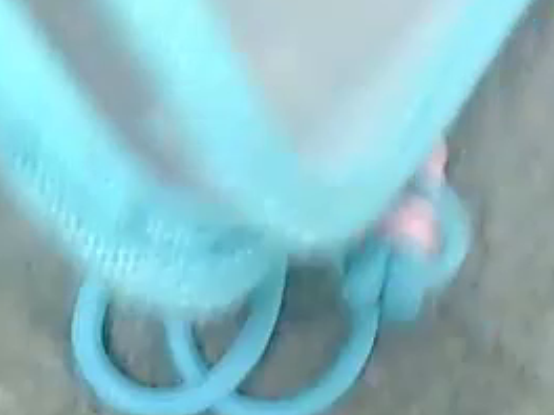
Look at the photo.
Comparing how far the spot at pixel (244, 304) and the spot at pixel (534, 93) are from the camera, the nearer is the spot at pixel (244, 304).
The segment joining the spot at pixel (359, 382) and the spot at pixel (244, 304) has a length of 30 mm.
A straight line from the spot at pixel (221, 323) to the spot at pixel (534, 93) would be 96 mm long.
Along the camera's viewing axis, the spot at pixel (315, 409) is 189 mm out.
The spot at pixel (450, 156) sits 217 mm from the camera.
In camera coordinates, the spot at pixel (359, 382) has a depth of 195 mm.
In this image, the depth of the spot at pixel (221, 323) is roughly 185 mm.
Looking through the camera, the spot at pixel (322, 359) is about 193 mm away.
